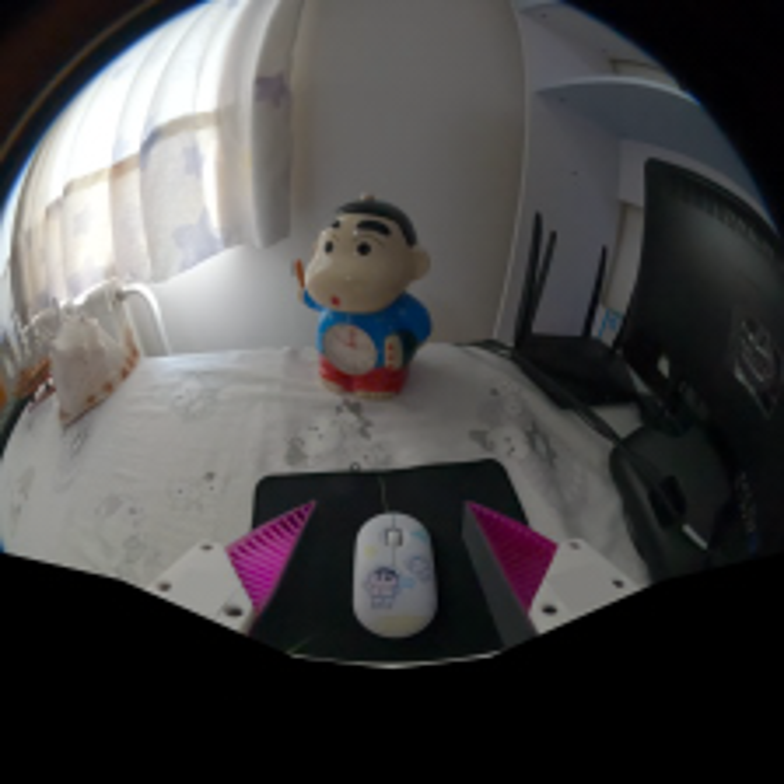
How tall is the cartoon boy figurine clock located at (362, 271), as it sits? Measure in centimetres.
21.3
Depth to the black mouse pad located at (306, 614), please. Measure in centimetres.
17.7
